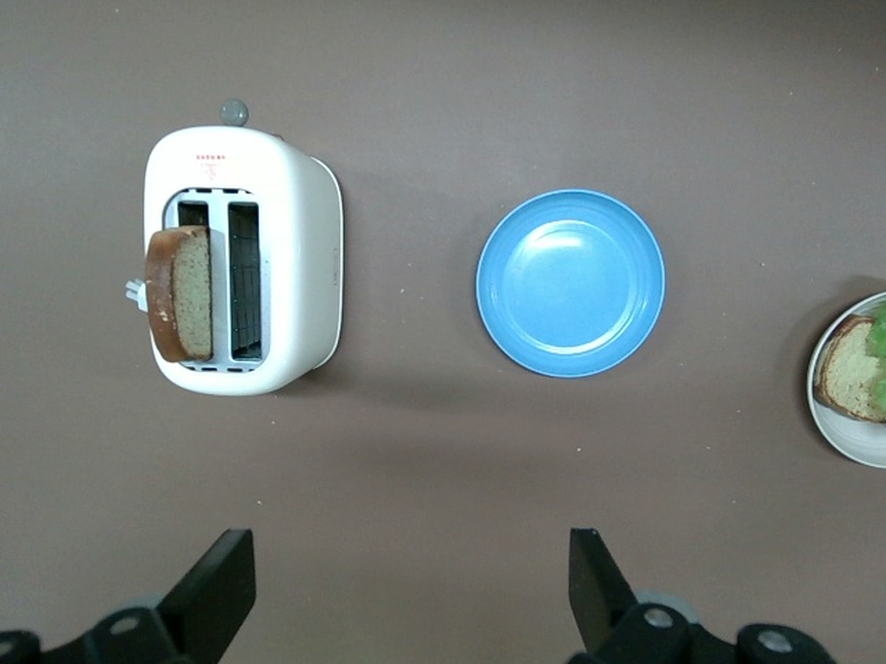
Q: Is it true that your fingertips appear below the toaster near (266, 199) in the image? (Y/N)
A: Y
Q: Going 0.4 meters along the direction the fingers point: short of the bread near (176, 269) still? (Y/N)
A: N
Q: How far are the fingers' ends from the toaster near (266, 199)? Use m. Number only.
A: 0.342
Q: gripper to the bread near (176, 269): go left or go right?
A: left
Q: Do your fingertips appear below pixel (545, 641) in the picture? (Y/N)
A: N
